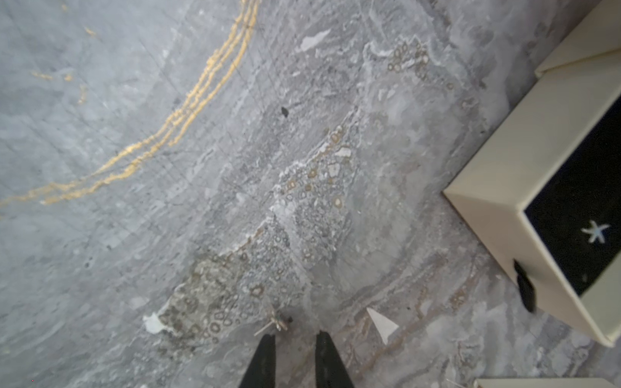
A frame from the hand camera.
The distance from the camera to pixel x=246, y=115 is 9.0 cm.
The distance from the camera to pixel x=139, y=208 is 8.6 cm.
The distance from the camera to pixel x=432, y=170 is 11.2 cm.
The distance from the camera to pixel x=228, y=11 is 8.5 cm.
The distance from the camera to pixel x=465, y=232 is 12.0 cm.
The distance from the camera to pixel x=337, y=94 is 9.7 cm.
